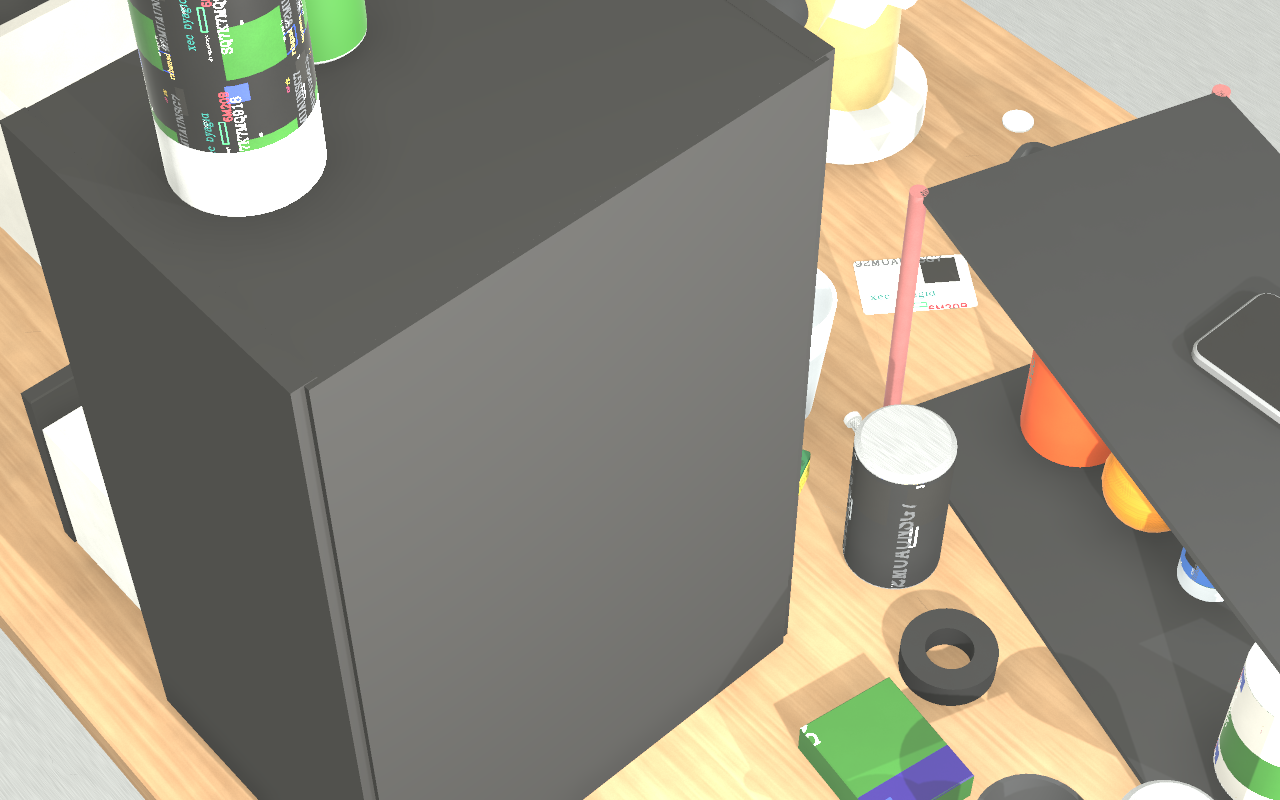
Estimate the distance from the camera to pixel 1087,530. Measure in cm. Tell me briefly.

157 cm from the camera.

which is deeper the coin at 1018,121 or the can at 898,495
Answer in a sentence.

The coin is further away.

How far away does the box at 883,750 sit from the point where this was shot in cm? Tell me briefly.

Around 143 cm.

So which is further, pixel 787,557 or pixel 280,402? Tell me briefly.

Pixel 787,557.

